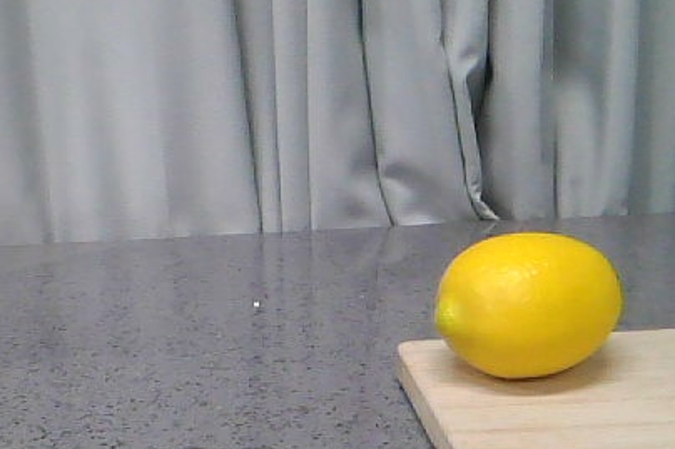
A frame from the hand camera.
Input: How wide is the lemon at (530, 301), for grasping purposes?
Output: 0.077 m
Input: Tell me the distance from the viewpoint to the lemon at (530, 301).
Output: 0.343 m
